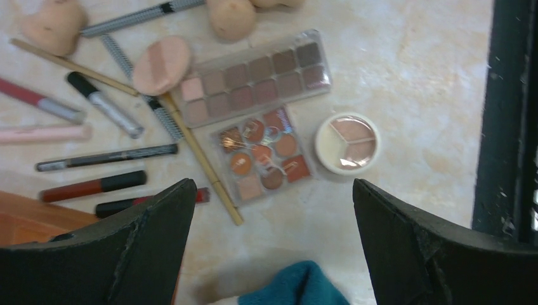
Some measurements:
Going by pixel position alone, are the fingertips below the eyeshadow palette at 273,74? yes
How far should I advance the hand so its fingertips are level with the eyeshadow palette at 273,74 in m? roughly 0.120m
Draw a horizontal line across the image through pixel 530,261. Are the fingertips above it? yes
